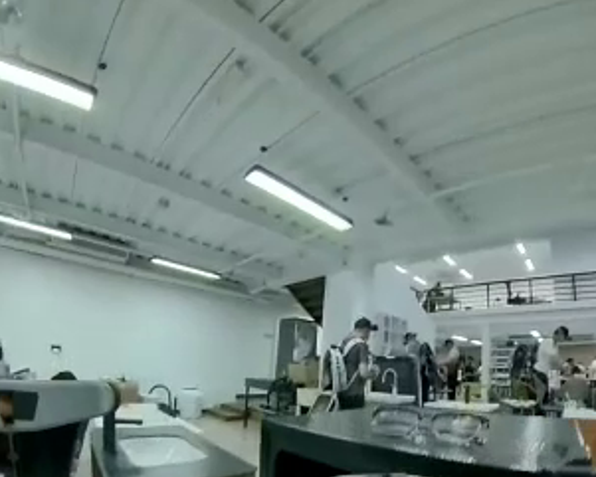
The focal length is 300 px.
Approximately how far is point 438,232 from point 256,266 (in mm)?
3217

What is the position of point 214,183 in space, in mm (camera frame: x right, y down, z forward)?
(-890, -601, 3431)

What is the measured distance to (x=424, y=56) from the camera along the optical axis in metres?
1.700

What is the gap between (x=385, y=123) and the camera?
2.288 meters

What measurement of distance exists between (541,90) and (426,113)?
2.668ft

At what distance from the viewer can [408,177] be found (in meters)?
2.467

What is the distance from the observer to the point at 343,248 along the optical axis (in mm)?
4592

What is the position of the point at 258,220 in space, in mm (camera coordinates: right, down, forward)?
(-482, -219, 3882)

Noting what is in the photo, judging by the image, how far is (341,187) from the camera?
3.161 m

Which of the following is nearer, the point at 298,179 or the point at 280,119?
the point at 280,119

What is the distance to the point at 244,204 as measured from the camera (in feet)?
12.421

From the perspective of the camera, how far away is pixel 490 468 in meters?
0.149

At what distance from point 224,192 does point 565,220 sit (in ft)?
12.256

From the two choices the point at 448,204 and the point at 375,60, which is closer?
the point at 375,60

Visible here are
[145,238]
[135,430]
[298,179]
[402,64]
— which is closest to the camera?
[135,430]

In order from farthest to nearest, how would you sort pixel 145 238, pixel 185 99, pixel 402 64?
pixel 145 238, pixel 185 99, pixel 402 64

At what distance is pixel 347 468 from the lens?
0.248m

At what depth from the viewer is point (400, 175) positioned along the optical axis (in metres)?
2.443

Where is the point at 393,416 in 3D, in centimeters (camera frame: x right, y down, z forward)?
(10.6, 21.2, 30.3)

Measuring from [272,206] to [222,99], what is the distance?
5.183 ft

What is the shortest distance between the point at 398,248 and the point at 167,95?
303.4 centimetres

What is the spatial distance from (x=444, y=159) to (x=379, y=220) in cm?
85.7

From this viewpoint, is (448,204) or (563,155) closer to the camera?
(563,155)
